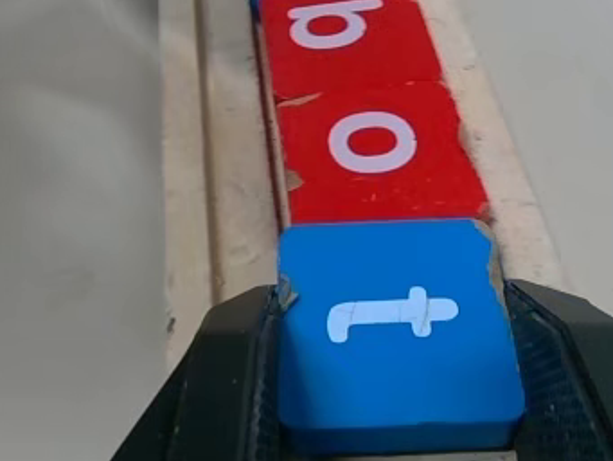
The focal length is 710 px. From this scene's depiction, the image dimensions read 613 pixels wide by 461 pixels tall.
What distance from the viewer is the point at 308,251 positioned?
100 millimetres

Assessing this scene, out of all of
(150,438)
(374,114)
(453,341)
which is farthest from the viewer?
(374,114)

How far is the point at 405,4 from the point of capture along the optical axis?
5.38 inches

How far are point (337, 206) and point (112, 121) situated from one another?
0.214ft

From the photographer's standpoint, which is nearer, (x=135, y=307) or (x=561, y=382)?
(x=561, y=382)

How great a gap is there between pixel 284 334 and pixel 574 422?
0.123ft

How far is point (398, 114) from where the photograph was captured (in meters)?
0.120

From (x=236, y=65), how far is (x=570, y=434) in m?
0.098

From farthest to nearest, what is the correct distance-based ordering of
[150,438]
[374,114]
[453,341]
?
[374,114]
[453,341]
[150,438]

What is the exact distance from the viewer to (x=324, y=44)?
13.2cm

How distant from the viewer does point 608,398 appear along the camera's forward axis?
0.067 meters

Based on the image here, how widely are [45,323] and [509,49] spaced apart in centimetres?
10.9

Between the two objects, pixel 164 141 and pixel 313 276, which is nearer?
pixel 313 276

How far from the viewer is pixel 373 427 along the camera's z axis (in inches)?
3.29

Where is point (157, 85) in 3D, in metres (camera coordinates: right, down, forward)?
(-0.032, -0.031, 0.155)

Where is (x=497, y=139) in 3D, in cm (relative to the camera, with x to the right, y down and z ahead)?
(3.4, -1.6, 12.5)

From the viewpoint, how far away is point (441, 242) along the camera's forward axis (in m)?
0.099

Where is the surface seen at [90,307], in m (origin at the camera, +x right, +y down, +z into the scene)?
(-0.037, 0.013, 0.125)

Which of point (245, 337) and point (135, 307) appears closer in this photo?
point (245, 337)

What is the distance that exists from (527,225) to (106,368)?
0.239 feet

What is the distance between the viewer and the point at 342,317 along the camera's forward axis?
9.3 centimetres

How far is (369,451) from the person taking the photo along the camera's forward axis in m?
0.087

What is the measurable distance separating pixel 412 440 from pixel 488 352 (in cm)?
1.4
